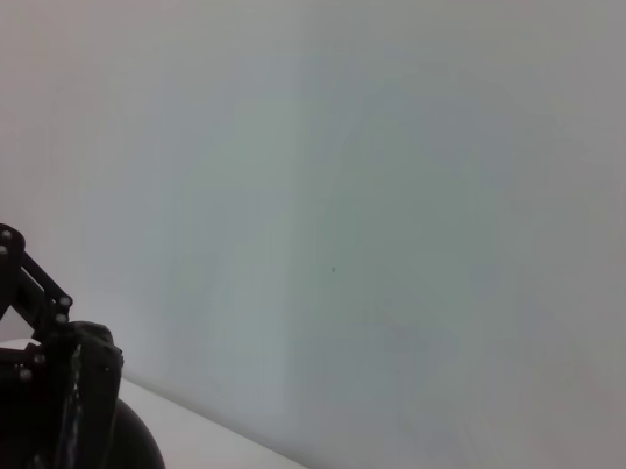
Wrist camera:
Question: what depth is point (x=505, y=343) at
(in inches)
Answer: 16.1

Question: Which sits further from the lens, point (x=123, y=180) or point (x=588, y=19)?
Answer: point (x=123, y=180)

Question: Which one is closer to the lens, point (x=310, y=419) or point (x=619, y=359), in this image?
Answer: point (x=619, y=359)

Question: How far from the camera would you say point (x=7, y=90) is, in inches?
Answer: 28.6

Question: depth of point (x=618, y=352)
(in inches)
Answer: 14.5

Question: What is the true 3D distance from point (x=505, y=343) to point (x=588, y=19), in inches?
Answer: 7.1

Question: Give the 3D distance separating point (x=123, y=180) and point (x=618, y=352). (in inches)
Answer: 16.9

